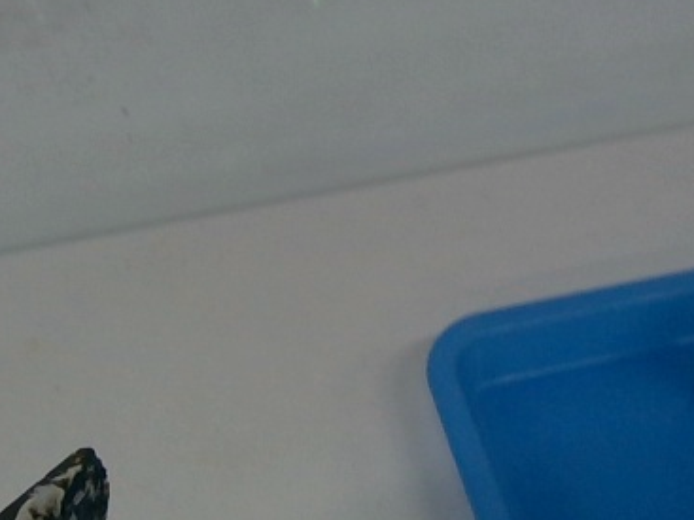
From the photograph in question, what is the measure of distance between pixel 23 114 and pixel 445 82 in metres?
0.26

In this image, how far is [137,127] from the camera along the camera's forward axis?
0.47m

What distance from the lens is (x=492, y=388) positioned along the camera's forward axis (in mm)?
376

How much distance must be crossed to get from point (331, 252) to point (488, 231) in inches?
3.81

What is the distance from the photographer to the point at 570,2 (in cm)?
49.4

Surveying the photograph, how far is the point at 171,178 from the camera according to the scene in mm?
493

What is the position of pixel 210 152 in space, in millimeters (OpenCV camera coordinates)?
(-85, -67, 491)

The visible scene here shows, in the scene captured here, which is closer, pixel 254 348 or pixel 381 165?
pixel 254 348

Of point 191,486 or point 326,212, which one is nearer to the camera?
point 191,486

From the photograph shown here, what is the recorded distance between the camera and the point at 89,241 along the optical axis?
1.588 ft

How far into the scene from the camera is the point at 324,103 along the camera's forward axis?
49.1 cm

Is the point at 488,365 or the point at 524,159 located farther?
the point at 524,159

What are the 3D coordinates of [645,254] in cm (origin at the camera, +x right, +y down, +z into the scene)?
(17.6, -0.3, 44.7)

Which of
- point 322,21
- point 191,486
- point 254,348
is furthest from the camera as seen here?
point 322,21

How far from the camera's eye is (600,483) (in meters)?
0.34

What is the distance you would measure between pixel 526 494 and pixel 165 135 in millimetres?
301

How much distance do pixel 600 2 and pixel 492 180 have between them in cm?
13.2

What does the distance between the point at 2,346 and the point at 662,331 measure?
35.1cm

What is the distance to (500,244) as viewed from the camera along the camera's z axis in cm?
46.0

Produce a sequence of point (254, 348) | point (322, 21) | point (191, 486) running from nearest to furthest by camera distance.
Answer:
point (191, 486), point (254, 348), point (322, 21)

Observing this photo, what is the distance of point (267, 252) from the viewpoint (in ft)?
1.53

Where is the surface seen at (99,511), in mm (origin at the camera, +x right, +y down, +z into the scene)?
(-32, 32, 97)

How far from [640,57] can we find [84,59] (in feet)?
1.18
